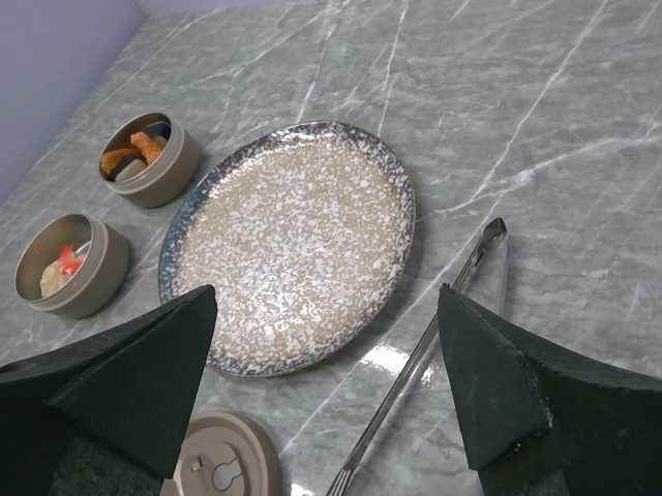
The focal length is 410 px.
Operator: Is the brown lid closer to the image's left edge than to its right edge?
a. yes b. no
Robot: a. yes
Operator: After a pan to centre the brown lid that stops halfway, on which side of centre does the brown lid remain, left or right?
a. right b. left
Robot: b. left
